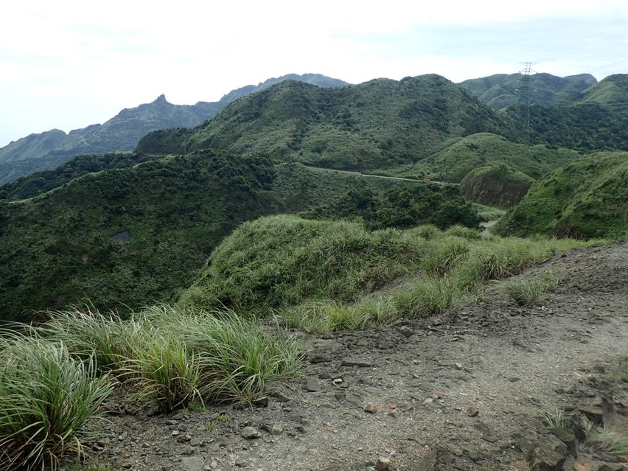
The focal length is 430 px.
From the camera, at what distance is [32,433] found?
2.41 m

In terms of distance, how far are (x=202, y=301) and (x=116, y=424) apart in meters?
9.75

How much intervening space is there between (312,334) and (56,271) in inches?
1289

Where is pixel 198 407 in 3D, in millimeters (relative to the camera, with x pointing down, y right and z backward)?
(1234, -831, -3095)

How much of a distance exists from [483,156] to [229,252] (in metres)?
44.6

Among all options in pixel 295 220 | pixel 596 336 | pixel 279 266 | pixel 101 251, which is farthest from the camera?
pixel 101 251

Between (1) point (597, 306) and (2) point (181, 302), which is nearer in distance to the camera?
(1) point (597, 306)

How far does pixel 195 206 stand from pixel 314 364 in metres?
39.2

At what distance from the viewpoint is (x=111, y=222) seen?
3761 cm

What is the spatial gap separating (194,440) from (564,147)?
7995 centimetres

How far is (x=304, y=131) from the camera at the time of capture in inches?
2851

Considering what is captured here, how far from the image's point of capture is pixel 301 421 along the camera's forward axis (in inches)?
121

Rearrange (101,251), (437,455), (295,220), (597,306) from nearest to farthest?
(437,455) < (597,306) < (295,220) < (101,251)

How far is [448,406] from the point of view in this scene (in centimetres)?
334

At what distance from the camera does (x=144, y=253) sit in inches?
1385

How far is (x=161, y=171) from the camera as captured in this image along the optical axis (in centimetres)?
4363

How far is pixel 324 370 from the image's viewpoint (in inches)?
155

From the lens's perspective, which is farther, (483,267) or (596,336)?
(483,267)

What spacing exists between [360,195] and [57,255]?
78.5 ft

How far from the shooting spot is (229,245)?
1882cm

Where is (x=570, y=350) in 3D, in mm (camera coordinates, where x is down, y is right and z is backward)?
(1141, 2541, -4410)

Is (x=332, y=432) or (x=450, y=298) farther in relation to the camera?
(x=450, y=298)

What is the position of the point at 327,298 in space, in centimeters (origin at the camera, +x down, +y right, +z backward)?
(126, 26, -866)
